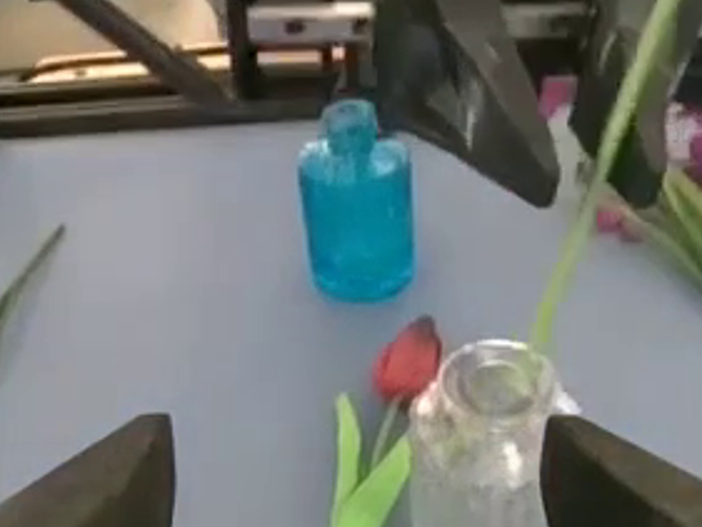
The point at [278, 413] is less than 80 cm from camera, true? -> Yep
The point at [673, 485] is less than 4 cm from camera, true? -> Nope
The point at [603, 405] is less than 90 cm from camera, true? -> Yep
The point at [643, 373] is less than 20 cm from camera, true? -> Nope
The point at [201, 221] is less than 40 cm from camera, true? -> Nope
The point at [598, 261] is less than 60 cm from camera, true? -> Yep
How much distance separates the camera from the point at [323, 465]? No need to be exact. -> ~38 cm
